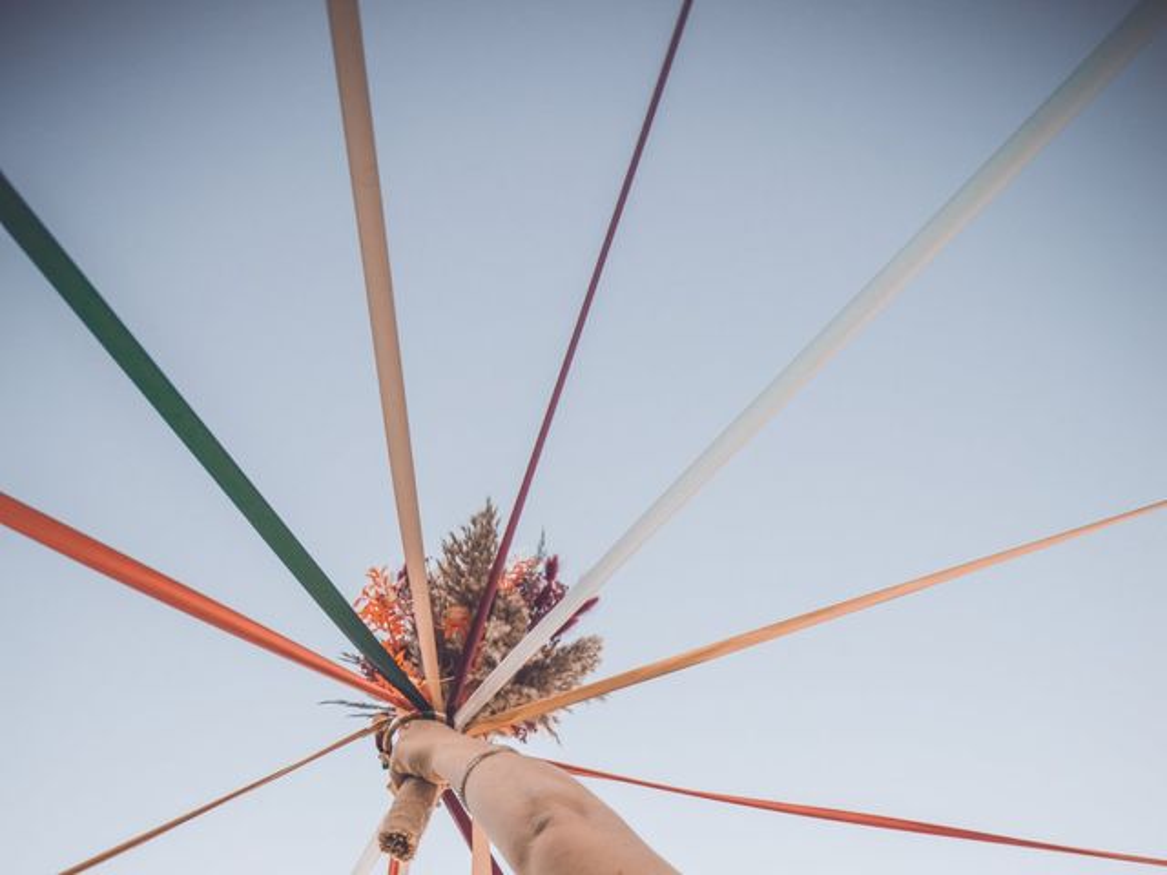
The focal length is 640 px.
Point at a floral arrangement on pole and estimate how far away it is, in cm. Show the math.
Location: (458, 617)
Edge pixels: (360, 595), (598, 651)
Span in pixels = √((598 - 360)² + (651 - 595)²) = 244 px
True span ≈ 32.0 cm
Distance = focal length · true span / span in pixels = 640 · 32.0 / 244 = 83.9 cm
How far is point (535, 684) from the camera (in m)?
0.817
